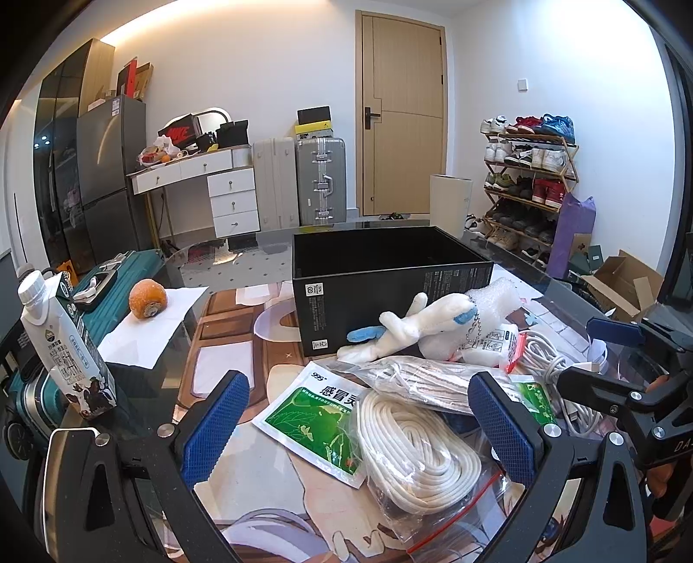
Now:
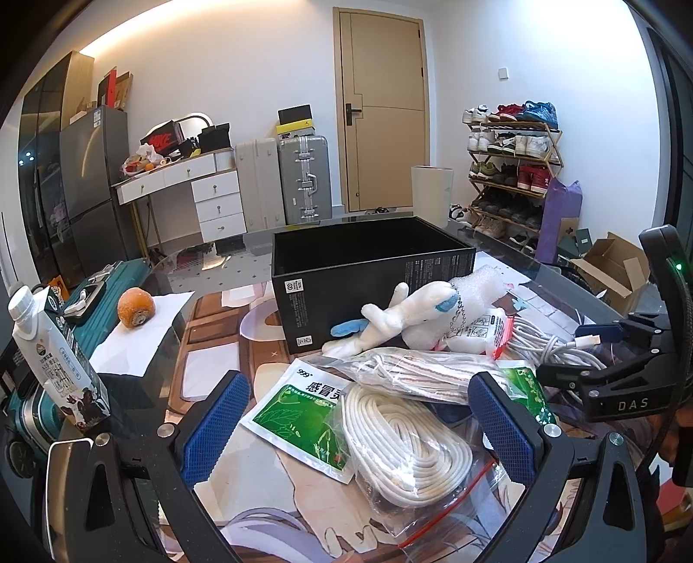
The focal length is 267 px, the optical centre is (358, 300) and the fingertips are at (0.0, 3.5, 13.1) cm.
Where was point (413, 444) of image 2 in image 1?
[425, 452]
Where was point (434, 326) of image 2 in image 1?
[451, 337]
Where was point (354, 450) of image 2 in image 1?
[368, 455]
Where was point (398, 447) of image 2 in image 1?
[411, 454]
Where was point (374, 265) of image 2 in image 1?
[394, 274]
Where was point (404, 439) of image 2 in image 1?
[416, 447]
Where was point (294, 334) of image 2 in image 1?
[310, 337]
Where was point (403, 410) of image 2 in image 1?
[416, 418]
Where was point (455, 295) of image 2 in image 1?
[474, 308]
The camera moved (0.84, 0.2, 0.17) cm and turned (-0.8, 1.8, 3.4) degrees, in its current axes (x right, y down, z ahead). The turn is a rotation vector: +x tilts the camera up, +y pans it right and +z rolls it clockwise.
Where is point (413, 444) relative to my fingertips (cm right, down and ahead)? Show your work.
Same point in image 1: (425, 452)
Lens distortion: too large to triangulate
Estimated depth ≈ 13.0 cm
Right of the camera ≈ 3.1 cm
Down from the camera ≈ 7.9 cm
From the fingertips = (right, down, depth) − fingertips = (3.1, 7.9, 13.0) − (0.0, 3.5, 13.1) = (3.1, 4.4, -0.1) cm
If I closed now, would that point be between the fingertips? no
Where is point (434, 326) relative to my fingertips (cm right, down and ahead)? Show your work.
Same point in image 1: (451, 337)
Lens distortion: small
With the camera's turn undone = (451, 337) rotated by (0.8, -1.8, -3.4) degrees = (443, 328)
Disparity in x = 443 − 434 = 9 px, too small to triangulate
Estimated depth ≈ 19.3 cm
Right of the camera ≈ 5.7 cm
Down from the camera ≈ 1.9 cm
From the fingertips = (right, down, depth) − fingertips = (5.7, 1.9, 19.3) − (0.0, 3.5, 13.1) = (5.7, -1.6, 6.2) cm
If I closed now, would that point be between the fingertips? no
